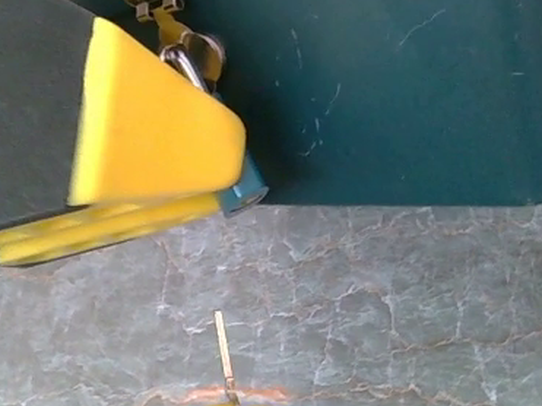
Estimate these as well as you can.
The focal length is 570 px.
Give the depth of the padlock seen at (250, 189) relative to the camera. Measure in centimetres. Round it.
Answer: 13 cm
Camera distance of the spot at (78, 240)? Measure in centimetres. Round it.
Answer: 13 cm
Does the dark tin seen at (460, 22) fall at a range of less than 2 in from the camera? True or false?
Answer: false
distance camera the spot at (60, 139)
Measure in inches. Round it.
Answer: 4 in
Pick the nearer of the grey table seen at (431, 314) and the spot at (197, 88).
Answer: the spot at (197, 88)
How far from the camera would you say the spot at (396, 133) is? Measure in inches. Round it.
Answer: 5 in
